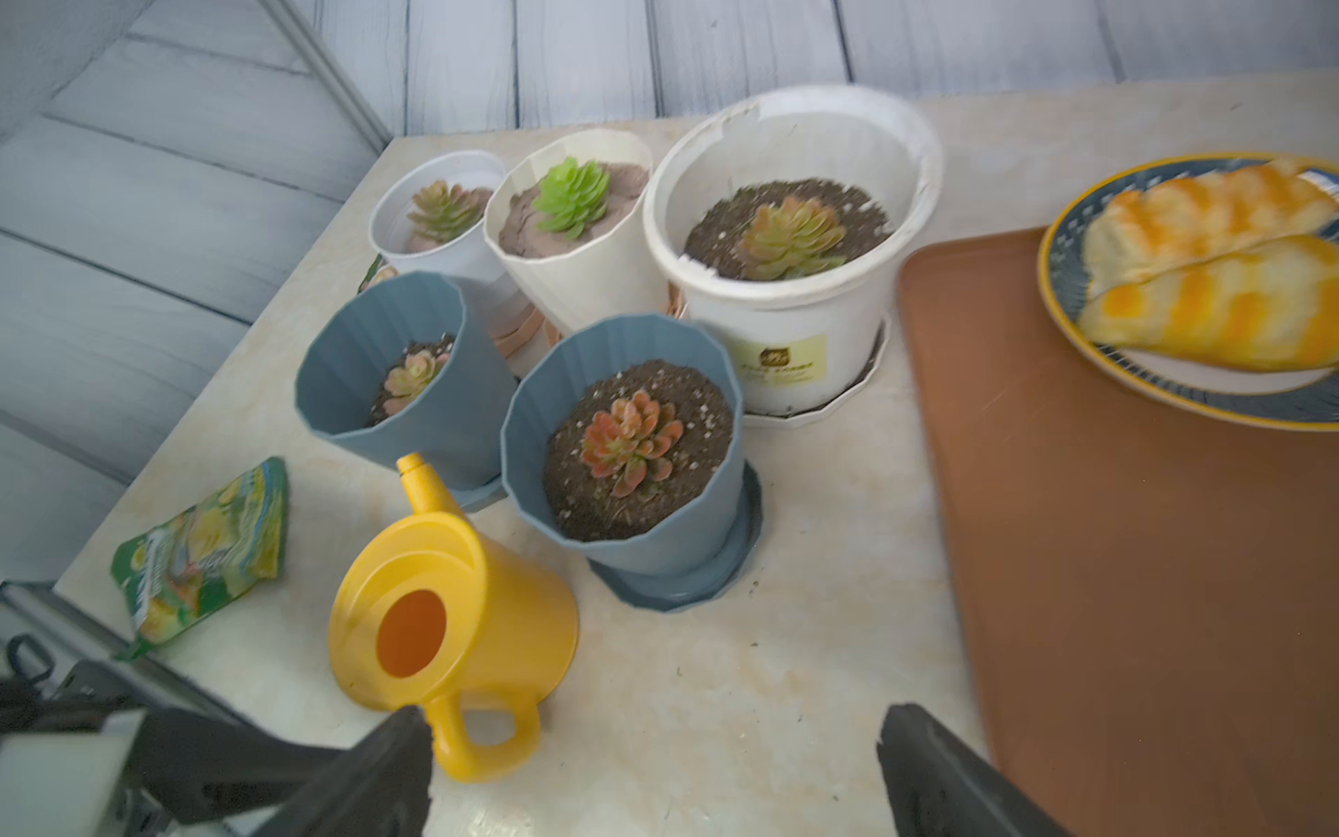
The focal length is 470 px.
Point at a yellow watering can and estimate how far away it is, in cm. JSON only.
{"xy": [453, 623], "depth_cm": 23.3}
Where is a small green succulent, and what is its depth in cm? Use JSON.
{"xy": [574, 187], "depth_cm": 33.5}
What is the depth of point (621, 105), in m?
0.611
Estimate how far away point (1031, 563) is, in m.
0.274
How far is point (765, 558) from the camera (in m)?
0.320
